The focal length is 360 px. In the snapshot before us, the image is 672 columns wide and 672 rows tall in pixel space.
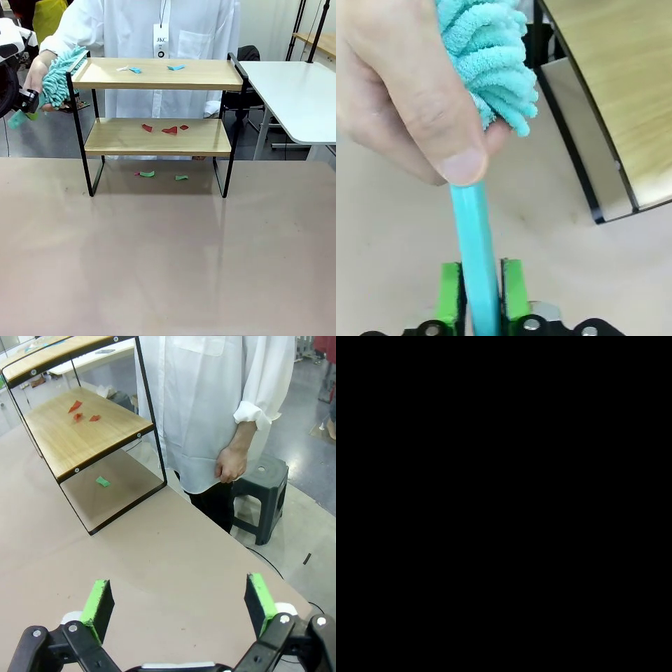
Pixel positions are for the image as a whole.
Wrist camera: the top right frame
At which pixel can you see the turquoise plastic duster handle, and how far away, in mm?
(470, 220), 120 mm

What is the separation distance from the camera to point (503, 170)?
0.430 meters

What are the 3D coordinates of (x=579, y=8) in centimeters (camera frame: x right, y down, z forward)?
(6.8, -13.6, 29.0)

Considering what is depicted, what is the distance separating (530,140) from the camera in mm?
436

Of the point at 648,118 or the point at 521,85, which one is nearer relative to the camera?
the point at 521,85

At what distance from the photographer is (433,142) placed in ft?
0.348

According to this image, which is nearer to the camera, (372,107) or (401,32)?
(401,32)

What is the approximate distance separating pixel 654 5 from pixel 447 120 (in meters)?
0.272

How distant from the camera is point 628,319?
38.5 centimetres

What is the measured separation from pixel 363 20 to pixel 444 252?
350 millimetres

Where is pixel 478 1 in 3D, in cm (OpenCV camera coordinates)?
(-0.8, -5.9, 12.1)

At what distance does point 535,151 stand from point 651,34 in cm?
19.9

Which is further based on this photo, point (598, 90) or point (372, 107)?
point (598, 90)

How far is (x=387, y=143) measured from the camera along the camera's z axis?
0.405 feet

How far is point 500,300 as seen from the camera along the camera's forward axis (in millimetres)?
124

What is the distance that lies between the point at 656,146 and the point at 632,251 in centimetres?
18.1

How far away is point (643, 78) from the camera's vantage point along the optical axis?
27.3 centimetres

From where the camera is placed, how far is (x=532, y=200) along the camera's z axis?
0.421 m
